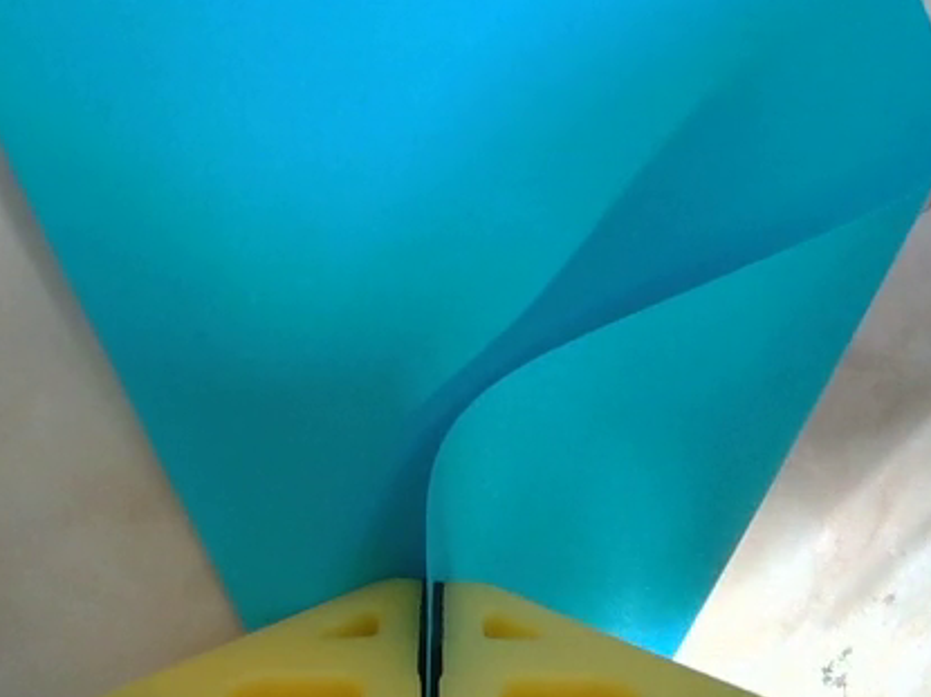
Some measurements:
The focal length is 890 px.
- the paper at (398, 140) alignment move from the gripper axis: left: 0.3 centimetres; up: 5.1 centimetres
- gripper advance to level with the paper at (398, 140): 0.7 centimetres
